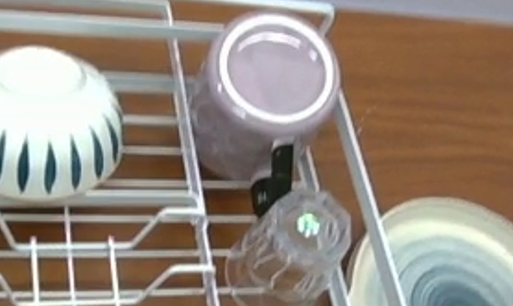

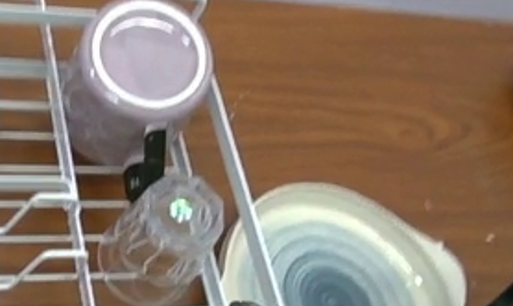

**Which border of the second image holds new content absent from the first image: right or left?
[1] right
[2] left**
1

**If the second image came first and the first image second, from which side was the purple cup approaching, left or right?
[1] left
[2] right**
1

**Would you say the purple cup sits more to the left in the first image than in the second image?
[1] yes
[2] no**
2

